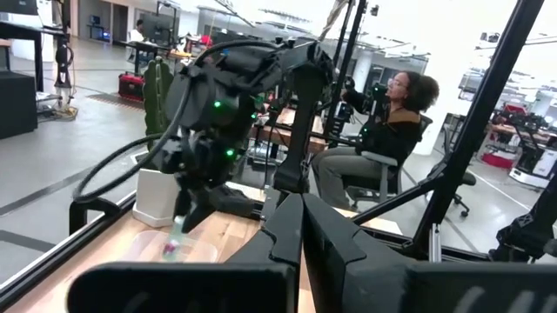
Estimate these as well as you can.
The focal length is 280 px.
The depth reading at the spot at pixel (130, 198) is 0.69 metres.
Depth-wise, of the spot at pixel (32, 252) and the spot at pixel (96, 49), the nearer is the spot at pixel (32, 252).
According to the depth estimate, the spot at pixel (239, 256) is 0.06 metres from the camera.
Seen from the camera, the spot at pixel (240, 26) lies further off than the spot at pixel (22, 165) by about 2.08 metres.
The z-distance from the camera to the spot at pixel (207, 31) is 4.57 metres.
